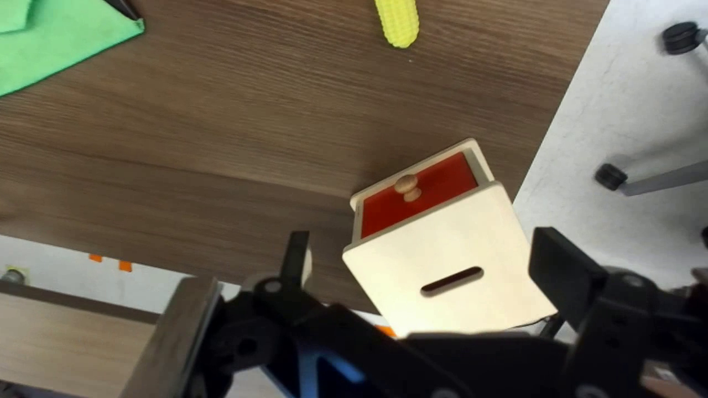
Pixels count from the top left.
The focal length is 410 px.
Range to the round wooden knob at pixel <409, 188>? A rough figure will do.

It's about 39 cm away.

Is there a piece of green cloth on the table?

Yes, there is.

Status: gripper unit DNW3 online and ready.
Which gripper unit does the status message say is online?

Unit DNW3

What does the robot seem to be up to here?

It seems to be reaching toward a small wooden box, perhaps to handle it or its drawer.

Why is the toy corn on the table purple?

The corn-like object isn't purple; it's yellow.

